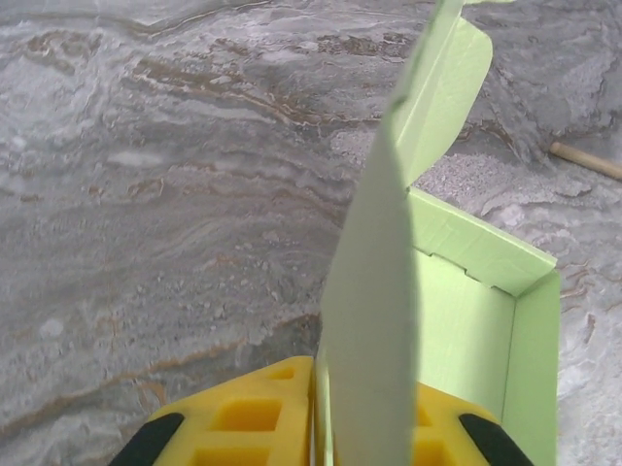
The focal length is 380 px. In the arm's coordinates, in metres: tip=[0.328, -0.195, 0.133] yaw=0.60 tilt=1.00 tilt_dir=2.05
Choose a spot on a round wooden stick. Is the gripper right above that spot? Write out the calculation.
Round wooden stick: at (567, 152)
Going straight down, the gripper lands at: (278, 421)
Offset right in the image ≈ 0.240 m
Offset up in the image ≈ 0.215 m
Image right, in the arm's axes = (cos(yaw), sin(yaw)) = (cos(0.60), sin(0.60)) = (0.825, 0.565)
Image up, in the arm's axes = (-sin(yaw), cos(yaw)) = (-0.565, 0.825)
Move = offset right × image right + offset up × image up = 0.240 × (0.825, 0.565) + 0.215 × (-0.565, 0.825) = (0.077, 0.313) m
New position = tip + move = (0.328, -0.195) + (0.077, 0.313) = (0.405, 0.118) m
Length of the move = √(0.077² + 0.313²) = 0.322 m
Lined up (within 0.02 m)? 0.322 ≥ 0.02, so no
